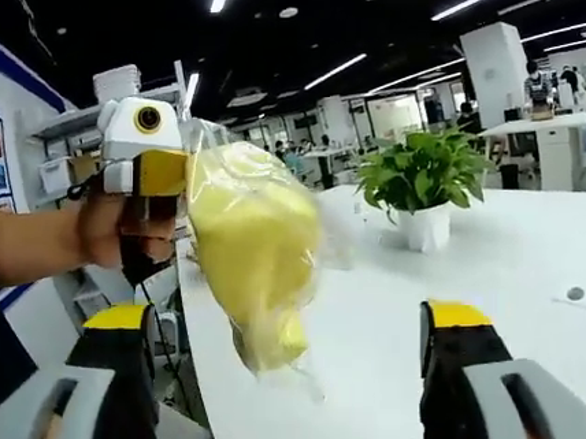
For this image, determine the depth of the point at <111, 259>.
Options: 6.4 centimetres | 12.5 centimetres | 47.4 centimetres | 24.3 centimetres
24.3 centimetres
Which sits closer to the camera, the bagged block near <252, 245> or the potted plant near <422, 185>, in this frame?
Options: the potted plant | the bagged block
the bagged block
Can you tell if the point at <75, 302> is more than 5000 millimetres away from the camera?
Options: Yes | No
No
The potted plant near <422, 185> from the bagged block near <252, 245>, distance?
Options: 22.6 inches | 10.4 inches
22.6 inches
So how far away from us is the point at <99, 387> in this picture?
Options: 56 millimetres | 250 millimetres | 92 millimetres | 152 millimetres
56 millimetres
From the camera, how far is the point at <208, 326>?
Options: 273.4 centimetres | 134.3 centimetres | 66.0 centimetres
66.0 centimetres
